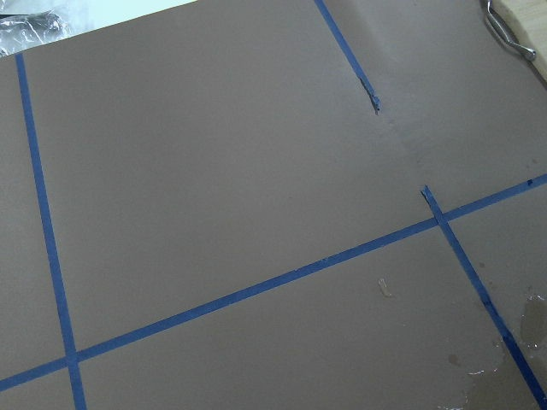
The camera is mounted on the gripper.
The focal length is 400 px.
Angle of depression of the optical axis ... 69°
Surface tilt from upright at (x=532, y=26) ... 89°
